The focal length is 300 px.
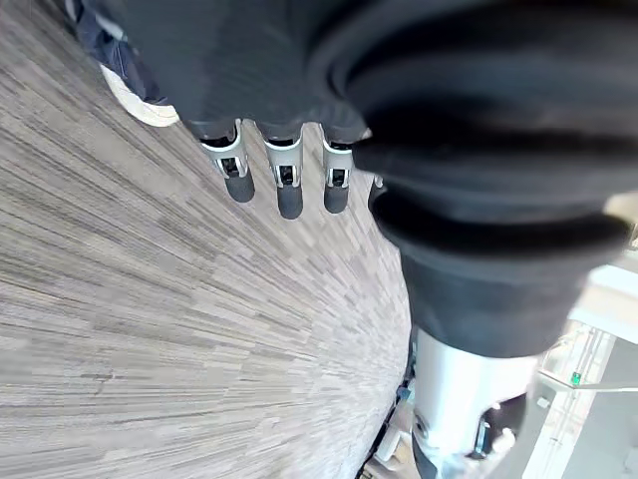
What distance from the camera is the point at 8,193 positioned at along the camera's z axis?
0.465m

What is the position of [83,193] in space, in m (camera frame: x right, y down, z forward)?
(-0.453, -0.105, 0.550)

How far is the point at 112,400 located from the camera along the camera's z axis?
0.781 metres

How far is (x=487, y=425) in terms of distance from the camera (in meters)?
0.144

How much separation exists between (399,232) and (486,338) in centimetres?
3.5

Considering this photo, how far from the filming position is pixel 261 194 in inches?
36.51

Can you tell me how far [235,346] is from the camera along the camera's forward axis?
1147 millimetres

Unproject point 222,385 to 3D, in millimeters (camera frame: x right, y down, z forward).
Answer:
(-419, 533, 1181)

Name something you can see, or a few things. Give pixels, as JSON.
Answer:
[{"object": "shoe", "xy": [140, 101]}]

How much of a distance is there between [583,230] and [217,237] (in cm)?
87.3

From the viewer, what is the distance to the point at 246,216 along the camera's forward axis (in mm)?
910

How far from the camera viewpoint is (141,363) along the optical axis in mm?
809

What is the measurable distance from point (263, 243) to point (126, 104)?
1.872 feet

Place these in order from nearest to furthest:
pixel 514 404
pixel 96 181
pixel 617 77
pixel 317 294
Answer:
1. pixel 617 77
2. pixel 514 404
3. pixel 96 181
4. pixel 317 294

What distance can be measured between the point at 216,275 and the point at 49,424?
493 millimetres

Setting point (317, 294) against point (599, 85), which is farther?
point (317, 294)

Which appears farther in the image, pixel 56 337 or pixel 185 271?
pixel 185 271

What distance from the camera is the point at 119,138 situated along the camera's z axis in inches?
22.12
